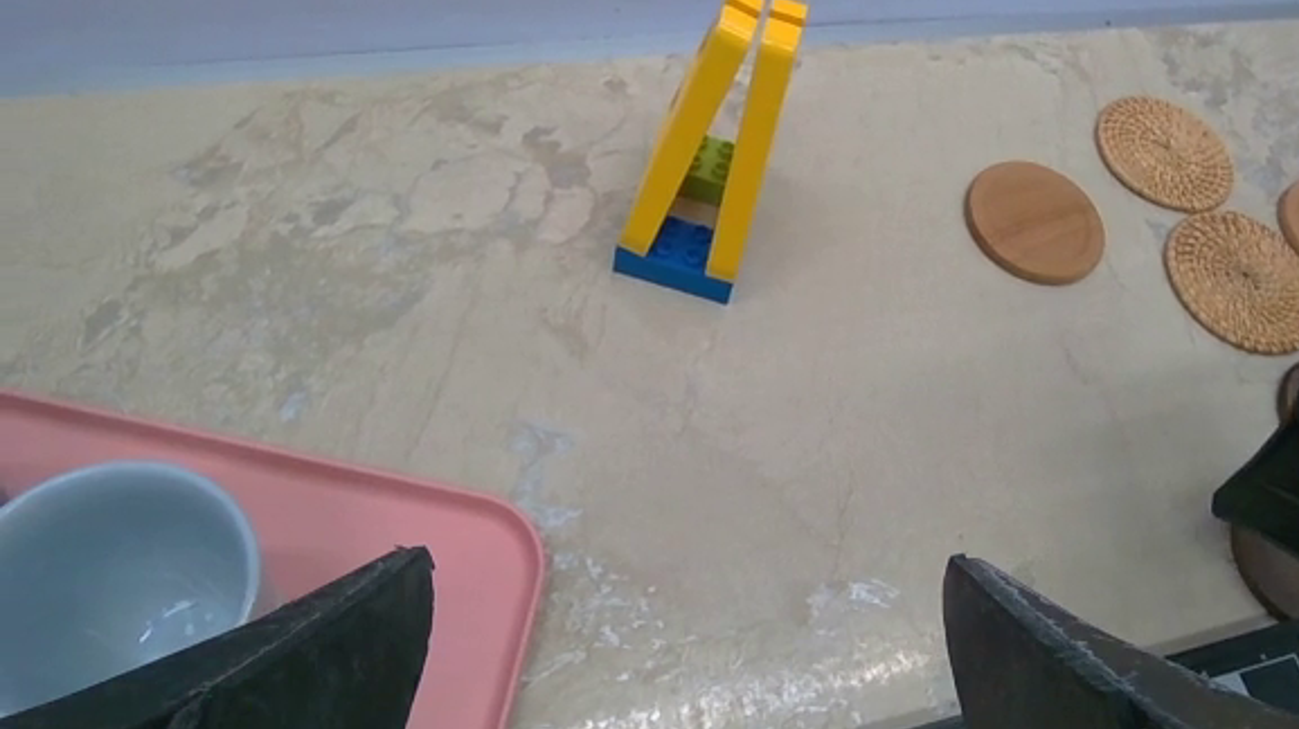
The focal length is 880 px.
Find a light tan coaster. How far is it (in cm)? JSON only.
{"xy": [1153, 142], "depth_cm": 59.5}
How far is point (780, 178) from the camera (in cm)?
52.1
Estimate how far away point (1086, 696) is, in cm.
9.0
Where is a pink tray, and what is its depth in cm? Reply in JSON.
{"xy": [327, 518], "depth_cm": 38.1}
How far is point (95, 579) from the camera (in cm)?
30.7
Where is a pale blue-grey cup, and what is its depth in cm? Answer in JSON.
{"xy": [127, 556], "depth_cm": 31.3}
